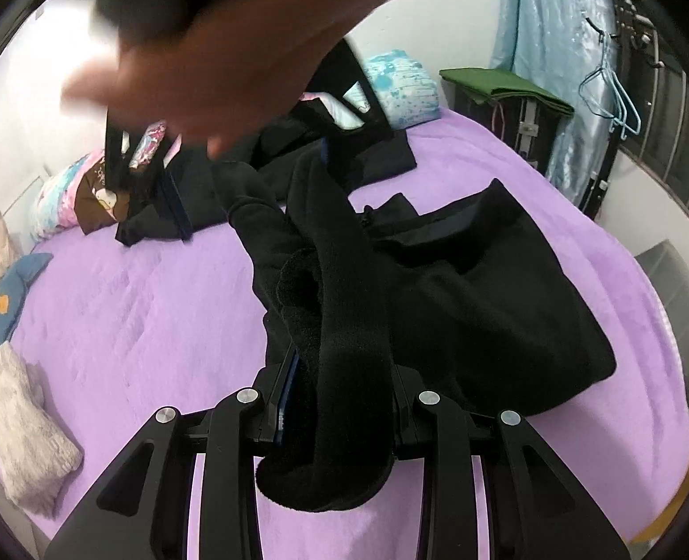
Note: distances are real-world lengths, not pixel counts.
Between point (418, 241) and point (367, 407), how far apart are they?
257 millimetres

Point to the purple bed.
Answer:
(129,314)

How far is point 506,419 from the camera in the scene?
2.49 inches

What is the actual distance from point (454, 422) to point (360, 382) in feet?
0.10

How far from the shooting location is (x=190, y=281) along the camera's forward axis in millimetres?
431

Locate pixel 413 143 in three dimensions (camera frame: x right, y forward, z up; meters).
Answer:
(0.184, 0.651, 0.364)

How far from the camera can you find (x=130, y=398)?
28.6 centimetres

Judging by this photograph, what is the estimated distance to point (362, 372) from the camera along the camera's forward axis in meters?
0.08

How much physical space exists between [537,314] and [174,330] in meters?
0.48

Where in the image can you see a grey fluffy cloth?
[23, 437]

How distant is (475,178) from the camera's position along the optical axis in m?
0.48

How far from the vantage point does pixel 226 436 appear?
2.25 inches

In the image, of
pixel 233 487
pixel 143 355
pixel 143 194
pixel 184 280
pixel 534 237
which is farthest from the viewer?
pixel 184 280

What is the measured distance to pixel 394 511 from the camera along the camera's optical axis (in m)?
0.19

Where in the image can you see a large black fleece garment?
[475, 296]

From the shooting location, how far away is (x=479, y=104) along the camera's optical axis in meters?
0.64

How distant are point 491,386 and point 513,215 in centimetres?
21.6

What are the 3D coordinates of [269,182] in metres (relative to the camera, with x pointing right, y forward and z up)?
(-0.156, 0.533, 0.205)

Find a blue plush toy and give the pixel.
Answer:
(10, 296)

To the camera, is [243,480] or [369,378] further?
[369,378]

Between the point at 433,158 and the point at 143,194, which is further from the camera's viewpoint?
the point at 433,158

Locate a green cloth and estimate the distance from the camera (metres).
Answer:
(501, 87), 0.541 metres
